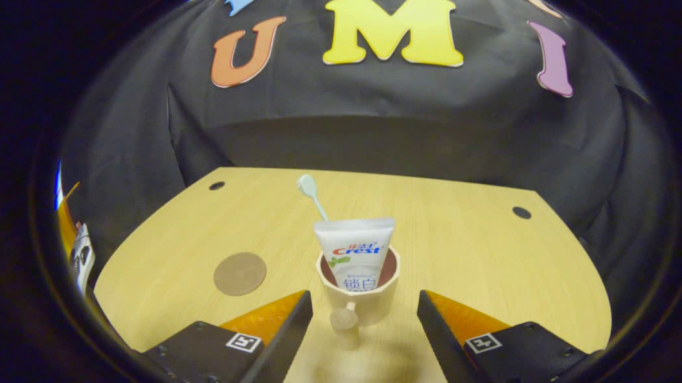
Q: Calculate the distance from point <251, 125> to point <392, 85>. Report lengths in mm. Roughly is fine.
A: The distance is about 413 millimetres.
Q: Could you tell me how far apart point <358, 143> and point <374, 290> really are (mm)? Roughly is fine.
A: Roughly 440 millimetres.
Q: Based on this photo, what's the distance between point <477, 327> and point <217, 295> (mm)? Roughly is fine.
A: Estimated: 307 millimetres.
Q: what depth is point <245, 275> at
Report lengths in mm. Roughly is fine.
A: 258 millimetres, roughly.
Q: Estimate the camera's range to point <374, 290>. Report lengths in mm. Roughly is fine.
A: The camera is 140 millimetres from point <374, 290>.
Q: Seen from the camera, which is farther off, point <251, 125> or point <392, 85>?
A: Point <251, 125>, I'd say.
Q: How far away from the viewer does point <358, 143> sit (mm)? Roughly is fine.
A: About 518 millimetres.
Q: Give the depth of point <217, 295> relative to the camera. Report lengths in mm. Roughly is fine.
A: Around 221 millimetres.
